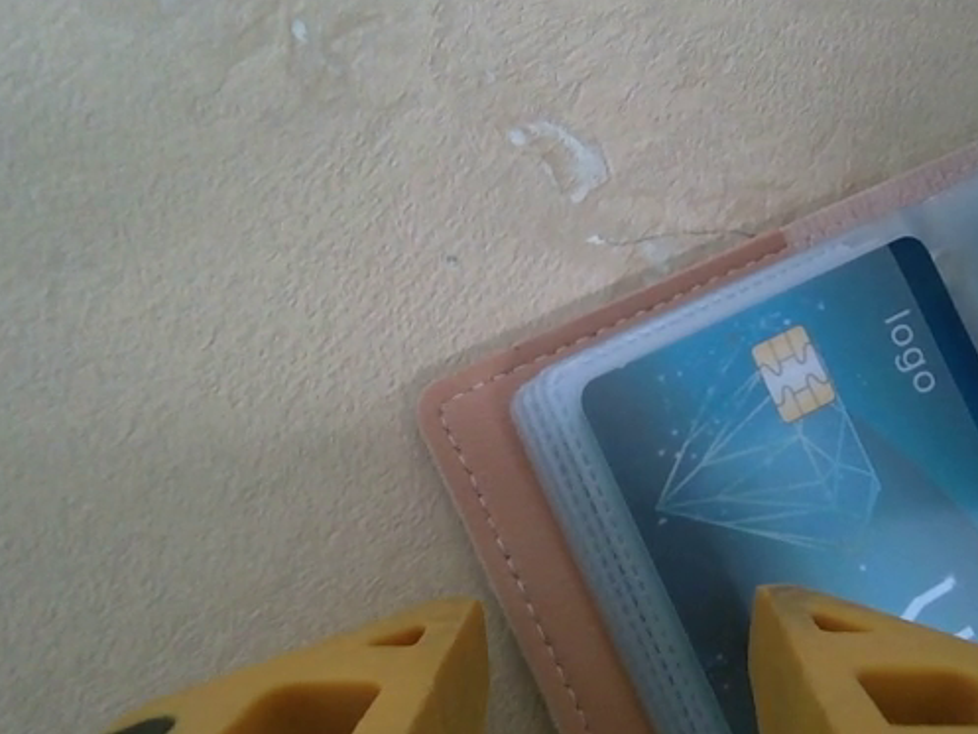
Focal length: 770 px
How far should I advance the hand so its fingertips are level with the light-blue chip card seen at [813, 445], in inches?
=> Looks like 0.6 in.
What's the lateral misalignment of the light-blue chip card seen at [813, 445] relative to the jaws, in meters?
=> Should be 0.026 m right.
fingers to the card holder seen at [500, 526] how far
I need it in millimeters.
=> I estimate 19 mm.
